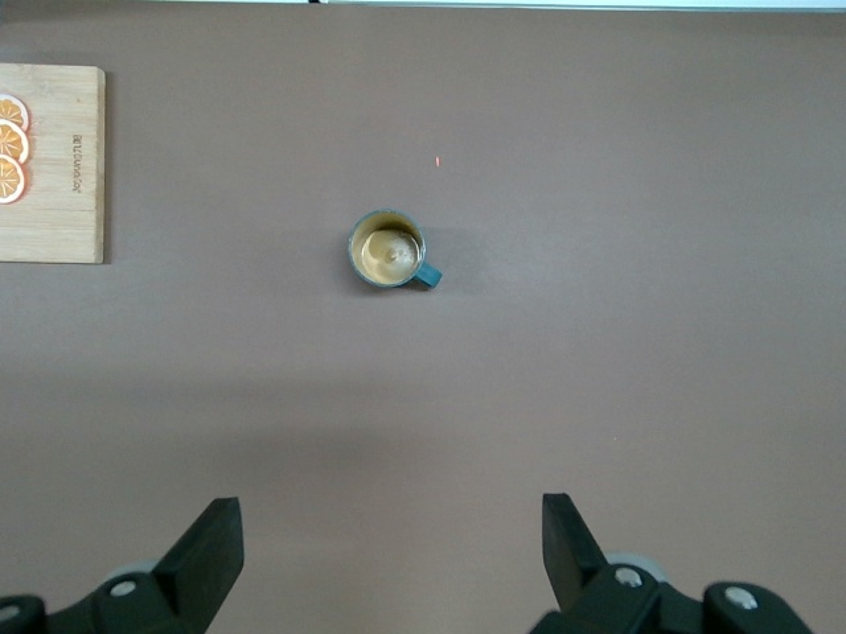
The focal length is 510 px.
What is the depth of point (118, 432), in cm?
64.1
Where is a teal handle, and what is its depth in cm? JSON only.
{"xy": [430, 276], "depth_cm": 61.6}
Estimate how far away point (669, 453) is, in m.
0.646
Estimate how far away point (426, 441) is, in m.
0.643
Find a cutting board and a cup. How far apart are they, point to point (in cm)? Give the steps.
Cutting board: pixel (50, 217), depth ≈ 62.0 cm
Cup: pixel (386, 247), depth ≈ 63.7 cm
Gap across the image ≈ 41.2 cm
Depth gap = 63.7 - 62.0 = 1.7 cm
Distance = √(gap across the image² + depth gap²) = √(41.2² + 1.7²) = 41.2 cm
